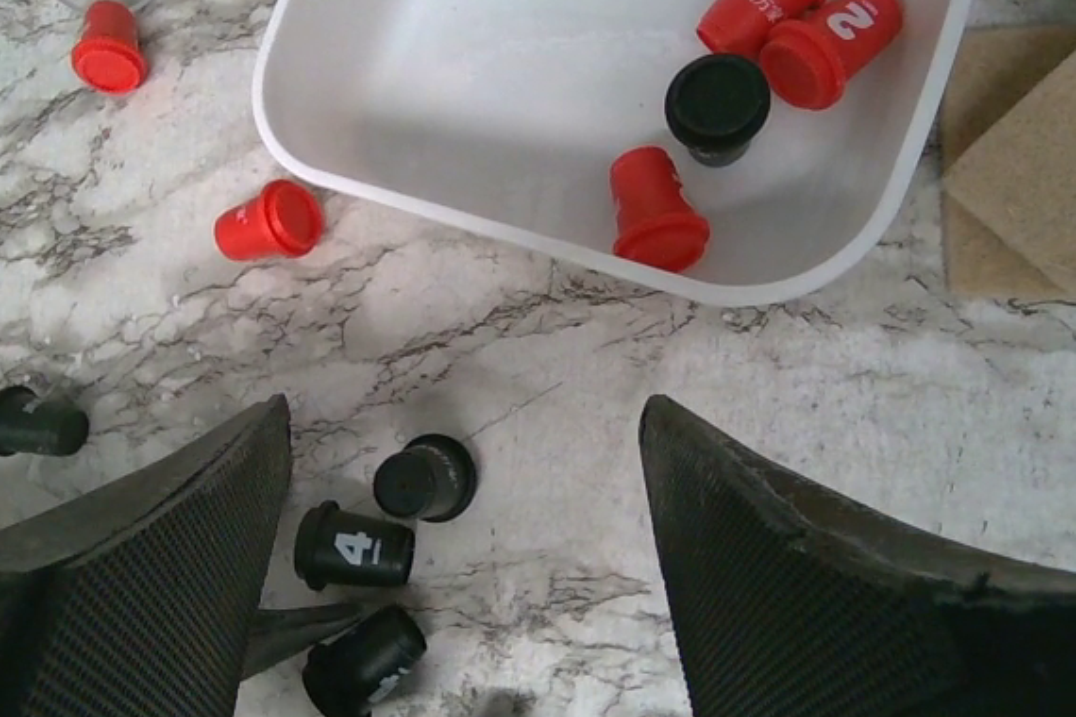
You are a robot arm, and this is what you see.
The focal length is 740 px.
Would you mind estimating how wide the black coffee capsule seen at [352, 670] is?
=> 0.030 m
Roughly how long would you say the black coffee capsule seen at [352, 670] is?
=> 0.050 m
